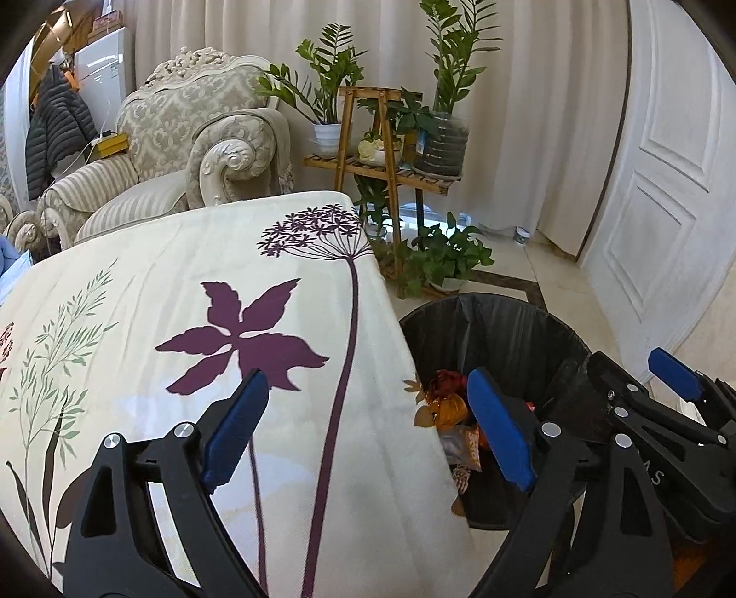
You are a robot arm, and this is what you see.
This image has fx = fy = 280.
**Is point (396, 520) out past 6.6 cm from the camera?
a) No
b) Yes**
b

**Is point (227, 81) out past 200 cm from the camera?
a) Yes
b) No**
b

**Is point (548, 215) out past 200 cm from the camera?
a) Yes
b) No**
b

